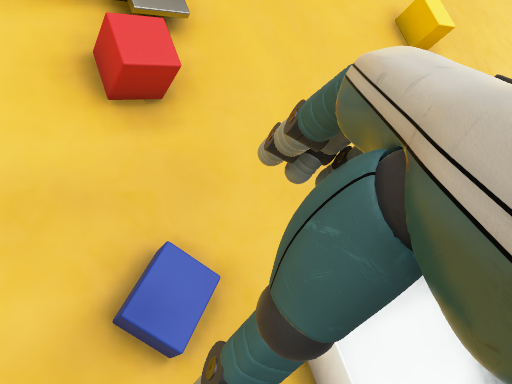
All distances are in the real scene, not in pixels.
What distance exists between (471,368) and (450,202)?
47.8cm

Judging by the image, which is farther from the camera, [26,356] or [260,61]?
[260,61]

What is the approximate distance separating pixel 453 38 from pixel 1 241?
0.810 meters

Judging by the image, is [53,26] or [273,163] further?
[53,26]

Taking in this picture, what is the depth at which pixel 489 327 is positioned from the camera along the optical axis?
0.064 meters

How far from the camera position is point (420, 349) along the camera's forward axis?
440mm

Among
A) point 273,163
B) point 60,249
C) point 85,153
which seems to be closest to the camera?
point 273,163

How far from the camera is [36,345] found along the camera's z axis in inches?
11.00

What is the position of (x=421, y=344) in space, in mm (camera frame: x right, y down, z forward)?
(165, 152, 444)

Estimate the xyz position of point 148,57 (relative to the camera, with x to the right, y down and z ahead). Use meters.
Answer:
(-0.087, -0.109, 0.360)

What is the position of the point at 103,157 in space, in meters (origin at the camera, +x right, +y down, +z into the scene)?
(-0.123, -0.028, 0.358)

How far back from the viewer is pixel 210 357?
5.48 inches

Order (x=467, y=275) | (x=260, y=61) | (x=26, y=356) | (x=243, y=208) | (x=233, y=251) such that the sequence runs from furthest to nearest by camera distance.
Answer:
(x=260, y=61) → (x=243, y=208) → (x=233, y=251) → (x=26, y=356) → (x=467, y=275)

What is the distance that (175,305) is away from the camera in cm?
31.1

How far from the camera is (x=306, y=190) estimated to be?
458mm

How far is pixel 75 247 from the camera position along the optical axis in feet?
1.040

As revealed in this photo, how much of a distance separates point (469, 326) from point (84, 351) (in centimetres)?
27.9

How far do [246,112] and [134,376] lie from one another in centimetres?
27.3

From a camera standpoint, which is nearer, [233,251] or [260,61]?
[233,251]

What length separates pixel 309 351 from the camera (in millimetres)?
109

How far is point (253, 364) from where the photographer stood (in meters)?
0.119

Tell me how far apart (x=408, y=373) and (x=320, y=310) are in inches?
14.71

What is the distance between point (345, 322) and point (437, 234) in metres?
0.039
